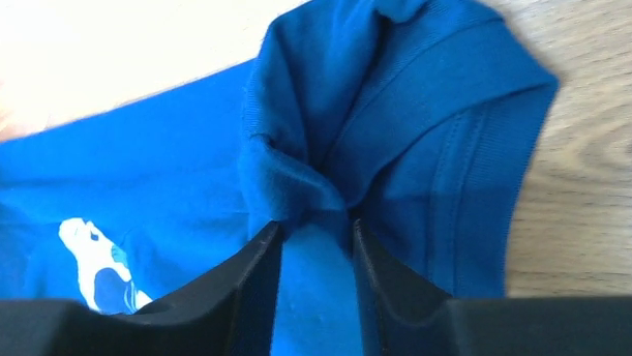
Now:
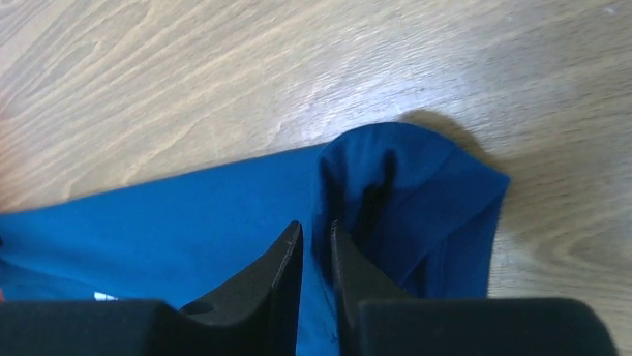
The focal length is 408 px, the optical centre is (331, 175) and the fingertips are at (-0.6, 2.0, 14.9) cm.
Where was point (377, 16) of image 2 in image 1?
out of view
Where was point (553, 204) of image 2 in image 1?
[612, 87]
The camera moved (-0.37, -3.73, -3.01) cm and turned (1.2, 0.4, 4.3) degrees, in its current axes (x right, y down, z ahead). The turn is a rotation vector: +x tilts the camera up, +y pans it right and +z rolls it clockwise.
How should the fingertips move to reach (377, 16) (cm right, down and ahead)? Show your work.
Same point in image 1: out of view, so can't triangulate
Estimated depth ≈ 15.8 cm
Right of the camera = (x - centre x) · depth / focal length = (377 - 331) · 15.8 / 408 = 1.8 cm
Down from the camera = (y - centre y) · depth / focal length = (16 - 175) · 15.8 / 408 = -6.2 cm
From the fingertips = (right, down, depth) - fingertips = (1.8, -6.2, 15.8) - (-0.6, 2.0, 14.9) = (2.4, -8.2, 0.9) cm
Between the fingers? no
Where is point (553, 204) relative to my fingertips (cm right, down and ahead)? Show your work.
Same point in image 1: (612, 87)
Lens distortion: small
With the camera's turn undone = (612, 87) rotated by (-1.2, -0.4, -4.3) degrees = (600, 76)
Shift in y = 76 - 204 = -128 px
Pixels from centre = 76 - 175 = -99 px
Depth = (focal length · move down - pixels from centre · move ahead) / shift = (408 · (-3.73) - (-99) · (-3.01)) / (-128) = (-1521.84 - 297.99) / (-128) = -1819.83 / (-128) = 14.2 cm
Right of the camera = (x - centre x) · depth / focal length = (553 - 331) · 14.2 / 408 = 7.7 cm
Down from the camera = (y - centre y) · depth / focal length = (204 - 175) · 14.2 / 408 = 1.0 cm
From the fingertips = (right, down, depth) - fingertips = (7.7, 1.0, 14.2) - (-0.6, 2.0, 14.9) = (8.3, -1.0, -0.7) cm
Between the fingers? no
